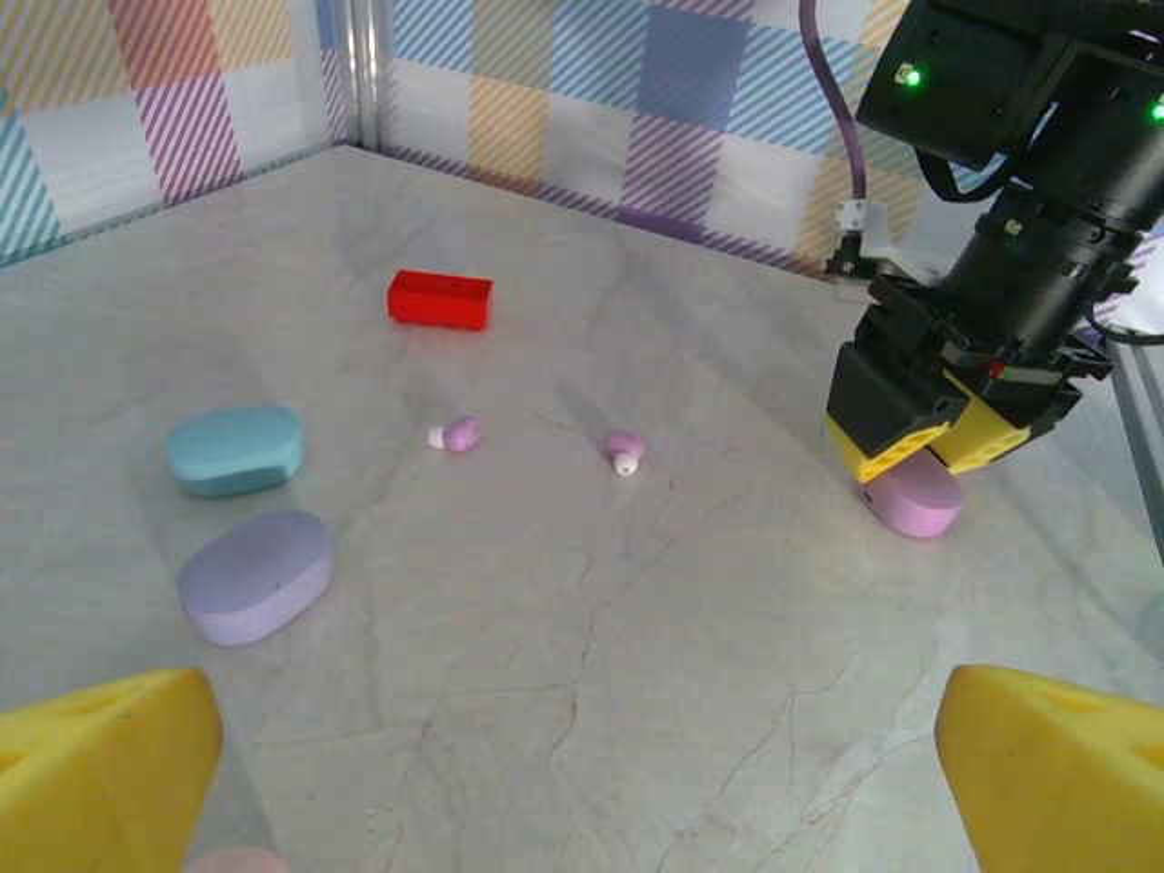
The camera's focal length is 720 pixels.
With respect to the small pink earbud @ (459,437), the purple case @ (264,571) is positioned to the left in the frame.
The photo shows the teal case @ (224,453), relative to the red block @ (422,299), on the left.
the red block @ (422,299) is the destination; in depth from the camera, the purple case @ (264,571) goes farther
Sliding the small pink earbud @ (459,437) over to the red block @ (422,299) would move it in the image in this vertical direction: up.
the on-screen vertical direction for getting the red block @ (422,299) to the purple case @ (264,571) is down
